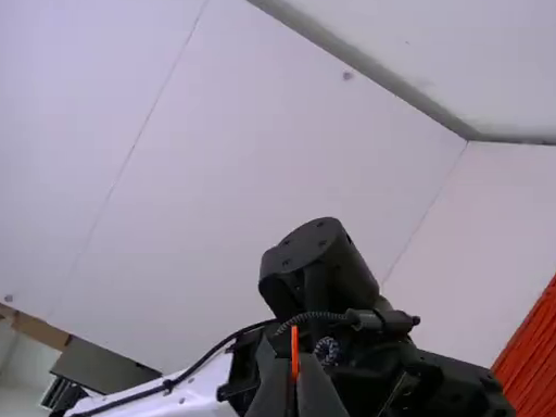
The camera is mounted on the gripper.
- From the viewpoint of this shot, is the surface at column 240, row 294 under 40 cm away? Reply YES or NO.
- NO
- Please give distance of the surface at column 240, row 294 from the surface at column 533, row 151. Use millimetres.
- 619 mm
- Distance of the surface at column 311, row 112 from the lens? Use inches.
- 33.8 in
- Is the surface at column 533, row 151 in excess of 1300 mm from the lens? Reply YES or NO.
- NO
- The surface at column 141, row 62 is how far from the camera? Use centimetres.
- 81.3 cm
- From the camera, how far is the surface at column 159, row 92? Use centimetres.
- 82.5 cm
